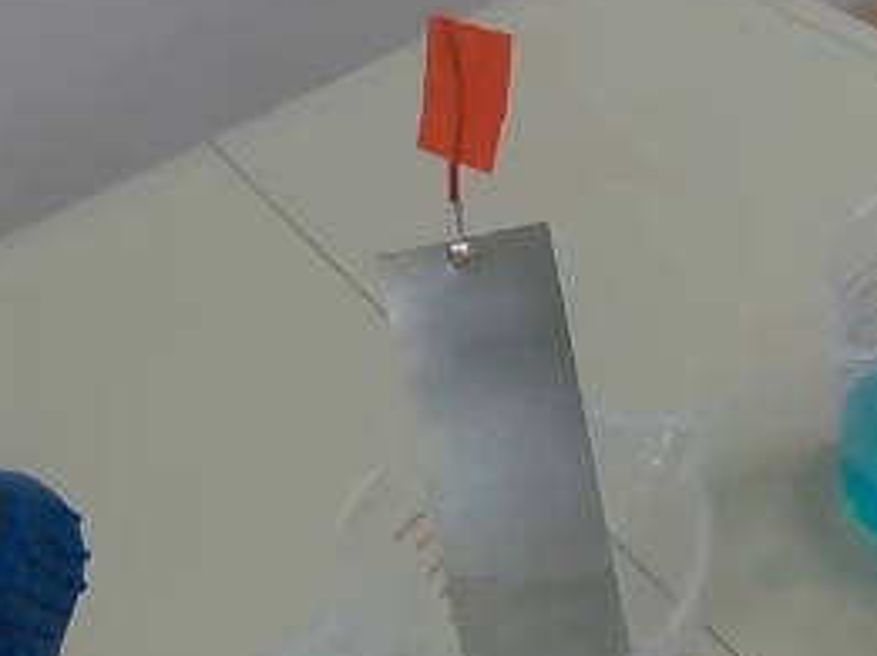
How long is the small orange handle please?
~1.4 inches
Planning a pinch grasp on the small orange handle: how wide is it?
~0.8 inches
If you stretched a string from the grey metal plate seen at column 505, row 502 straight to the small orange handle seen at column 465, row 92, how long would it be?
~4.1 inches
